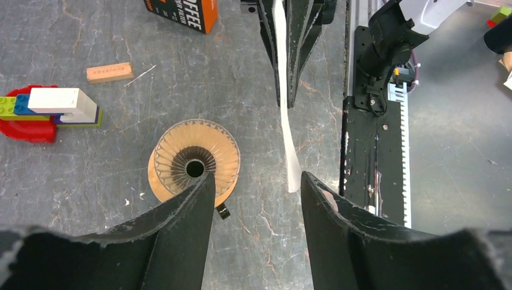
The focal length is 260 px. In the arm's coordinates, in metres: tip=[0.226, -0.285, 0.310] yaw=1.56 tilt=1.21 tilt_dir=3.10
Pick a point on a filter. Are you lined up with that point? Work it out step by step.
Filter: pixel (196, 150)
Going straight down, the gripper lands at: (244, 214)
Offset right in the image ≈ -0.069 m
Offset up in the image ≈ 0.078 m
Image right, in the arm's axes = (cos(yaw), sin(yaw)) = (cos(1.56), sin(1.56)) = (0.011, 1.000)
Image up, in the arm's axes = (-sin(yaw), cos(yaw)) = (-1.000, 0.011)
Move = offset right × image right + offset up × image up = -0.069 × (0.011, 1.000) + 0.078 × (-1.000, 0.011) = (-0.079, -0.068) m
New position = tip + move = (0.226, -0.285) + (-0.079, -0.068) = (0.147, -0.353) m
Length of the move = √((-0.079)² + (-0.068)²) = 0.104 m
Lined up (within 0.02 m)? 0.104 ≥ 0.02, so no
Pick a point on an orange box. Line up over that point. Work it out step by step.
Orange box: pixel (194, 13)
Going straight down, the gripper lands at: (244, 214)
Offset right in the image ≈ -0.097 m
Offset up in the image ≈ 0.352 m
Image right, in the arm's axes = (cos(yaw), sin(yaw)) = (cos(1.56), sin(1.56)) = (0.011, 1.000)
Image up, in the arm's axes = (-sin(yaw), cos(yaw)) = (-1.000, 0.011)
Move = offset right × image right + offset up × image up = -0.097 × (0.011, 1.000) + 0.352 × (-1.000, 0.011) = (-0.353, -0.093) m
New position = tip + move = (0.226, -0.285) + (-0.353, -0.093) = (-0.127, -0.378) m
Length of the move = √((-0.353)² + (-0.093)²) = 0.365 m
Lined up before moving (within 0.02 m)? 0.365 ≥ 0.02, so no
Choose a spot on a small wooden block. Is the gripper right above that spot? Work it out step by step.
Small wooden block: pixel (111, 72)
Going straight down, the gripper lands at: (244, 214)
Offset right in the image ≈ -0.241 m
Offset up in the image ≈ 0.241 m
Image right, in the arm's axes = (cos(yaw), sin(yaw)) = (cos(1.56), sin(1.56)) = (0.011, 1.000)
Image up, in the arm's axes = (-sin(yaw), cos(yaw)) = (-1.000, 0.011)
Move = offset right × image right + offset up × image up = -0.241 × (0.011, 1.000) + 0.241 × (-1.000, 0.011) = (-0.244, -0.238) m
New position = tip + move = (0.226, -0.285) + (-0.244, -0.238) = (-0.018, -0.523) m
Length of the move = √((-0.244)² + (-0.238)²) = 0.341 m
Lined up (within 0.02 m)? 0.341 ≥ 0.02, so no
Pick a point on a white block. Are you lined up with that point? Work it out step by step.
White block: pixel (66, 101)
Going straight down, the gripper lands at: (244, 214)
Offset right in the image ≈ -0.261 m
Offset up in the image ≈ 0.151 m
Image right, in the arm's axes = (cos(yaw), sin(yaw)) = (cos(1.56), sin(1.56)) = (0.011, 1.000)
Image up, in the arm's axes = (-sin(yaw), cos(yaw)) = (-1.000, 0.011)
Move = offset right × image right + offset up × image up = -0.261 × (0.011, 1.000) + 0.151 × (-1.000, 0.011) = (-0.154, -0.259) m
New position = tip + move = (0.226, -0.285) + (-0.154, -0.259) = (0.072, -0.544) m
Length of the move = √((-0.154)² + (-0.259)²) = 0.301 m
Lined up (within 0.02 m)? 0.301 ≥ 0.02, so no
